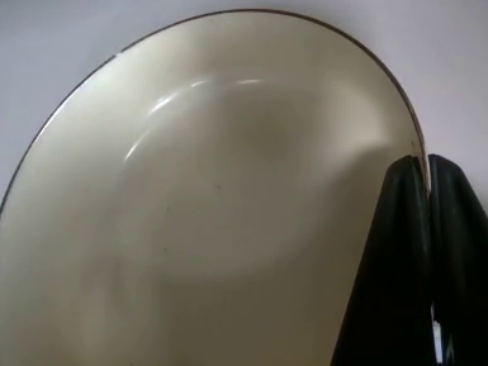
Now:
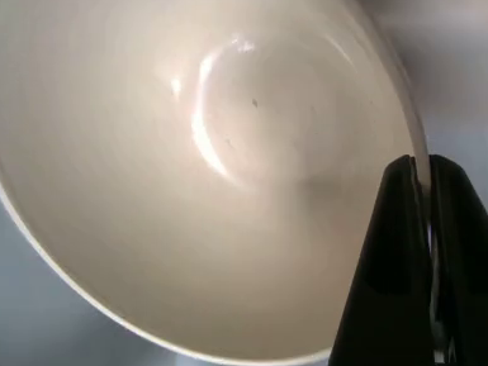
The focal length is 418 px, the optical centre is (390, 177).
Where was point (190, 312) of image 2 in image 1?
out of view
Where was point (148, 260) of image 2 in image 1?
out of view
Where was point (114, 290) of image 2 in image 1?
out of view
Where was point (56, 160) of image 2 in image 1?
out of view
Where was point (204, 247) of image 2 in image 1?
out of view
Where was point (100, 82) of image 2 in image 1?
out of view
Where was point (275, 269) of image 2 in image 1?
out of view
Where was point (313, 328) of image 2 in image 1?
out of view
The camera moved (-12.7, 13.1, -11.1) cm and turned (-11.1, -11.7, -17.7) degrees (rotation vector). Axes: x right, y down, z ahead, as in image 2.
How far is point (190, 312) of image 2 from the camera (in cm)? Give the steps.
Match in image 1: out of view, so can't triangulate
Depth ≈ 14.6 cm
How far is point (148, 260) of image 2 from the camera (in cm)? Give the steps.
Match in image 1: out of view, so can't triangulate
Depth ≈ 15.2 cm
